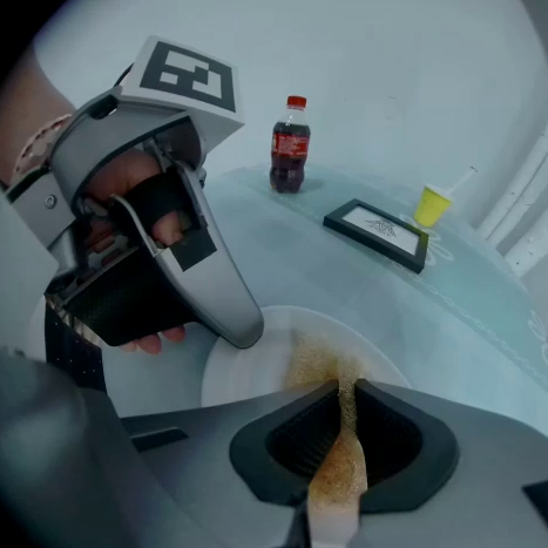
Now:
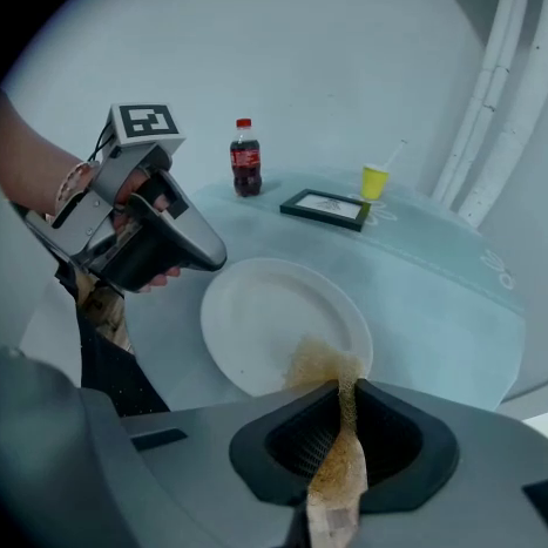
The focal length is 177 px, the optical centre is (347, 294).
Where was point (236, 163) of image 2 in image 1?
[277, 149]
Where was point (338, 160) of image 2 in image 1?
[385, 168]
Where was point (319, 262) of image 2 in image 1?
[370, 315]
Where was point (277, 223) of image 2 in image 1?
[317, 238]
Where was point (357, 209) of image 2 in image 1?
[415, 240]
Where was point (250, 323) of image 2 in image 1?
hidden
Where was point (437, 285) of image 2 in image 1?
[492, 362]
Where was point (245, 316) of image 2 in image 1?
hidden
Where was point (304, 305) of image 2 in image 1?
hidden
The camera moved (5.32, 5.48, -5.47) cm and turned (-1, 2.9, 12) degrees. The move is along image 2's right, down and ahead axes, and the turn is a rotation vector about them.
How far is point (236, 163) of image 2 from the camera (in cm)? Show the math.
In image 1: (277, 149)
Lens distortion: too large to triangulate
Estimated depth ~ 26.9 cm
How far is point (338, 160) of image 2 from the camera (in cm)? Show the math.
In image 1: (385, 168)
Lens distortion: too large to triangulate
Estimated depth ~ 67.4 cm
